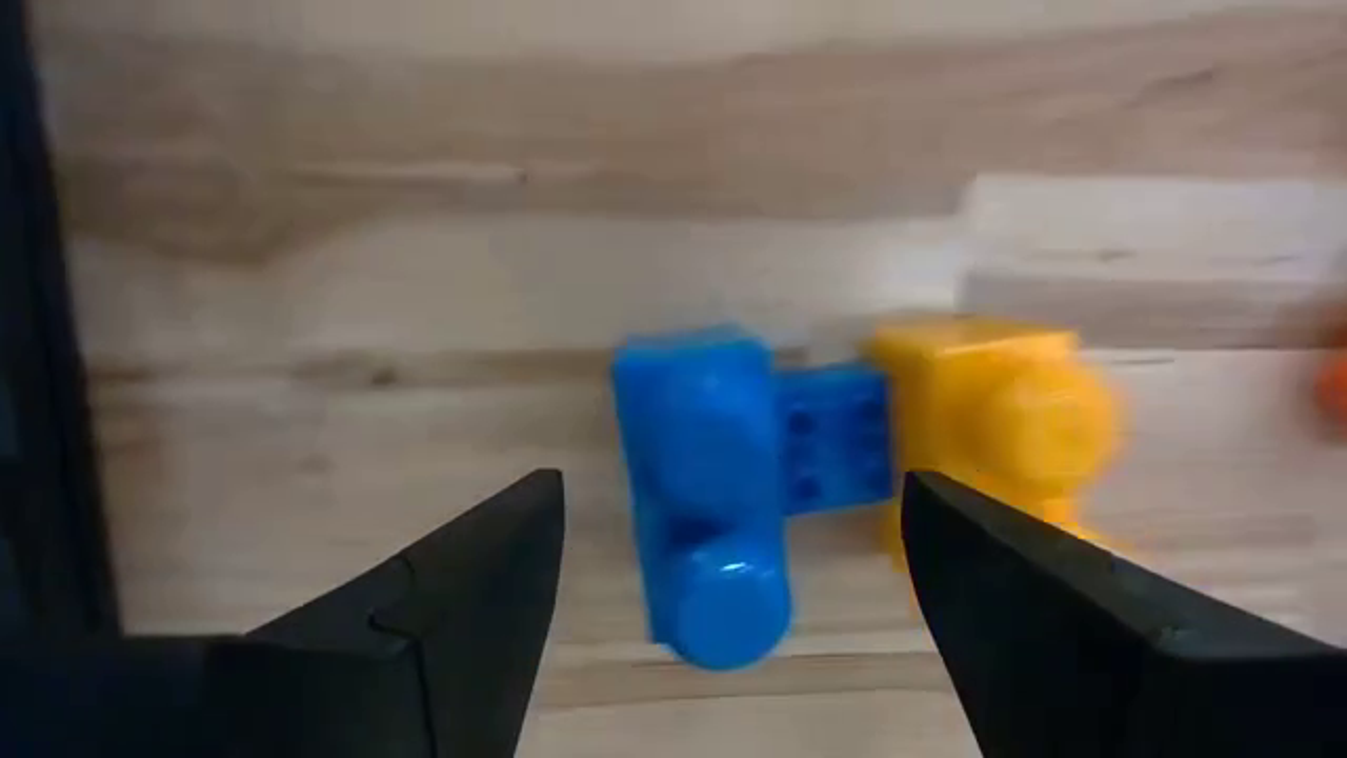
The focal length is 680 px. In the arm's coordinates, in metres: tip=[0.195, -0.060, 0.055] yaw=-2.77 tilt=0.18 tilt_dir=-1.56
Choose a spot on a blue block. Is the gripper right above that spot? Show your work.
Blue block: at (706, 495)
Where the gripper would land: (727, 471)
Gap right in the image ≈ -0.004 m
Gap up in the image ≈ -0.005 m
Image right, in the arm's axes = (cos(yaw), sin(yaw)) = (cos(-2.77), sin(-2.77)) = (-0.932, -0.363)
Image up, in the arm's axes = (-sin(yaw), cos(yaw)) = (0.363, -0.932)
Move = gap right · image right + gap up · image up = -0.004 · (-0.932, -0.363) + (-0.005) · (0.363, -0.932) = (0.002, 0.006) m
Goal = tip + move = (0.195, -0.060) + (0.002, 0.006) = (0.197, -0.054) m
Length of the move = √(0.002² + 0.006²) = 0.006 m
Lined up (within 0.02 m)? 0.006 < 0.02, so yes
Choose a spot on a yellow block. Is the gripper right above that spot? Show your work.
Yellow block: at (990, 430)
Where the gripper would land: (727, 471)
Gap right in the image ≈ 0.051 m
Gap up in the image ≈ 0.006 m
Image right, in the arm's axes = (cos(yaw), sin(yaw)) = (cos(-2.77), sin(-2.77)) = (-0.932, -0.363)
Image up, in the arm's axes = (-sin(yaw), cos(yaw)) = (0.363, -0.932)
Move = gap right · image right + gap up · image up = 0.051 · (-0.932, -0.363) + 0.006 · (0.363, -0.932) = (-0.045, -0.024) m
Goal = tip + move = (0.195, -0.060) + (-0.045, -0.024) = (0.150, -0.084) m
Length of the move = √((-0.045)² + (-0.024)²) = 0.051 m
Lined up (within 0.02 m)? 0.051 ≥ 0.02, so no
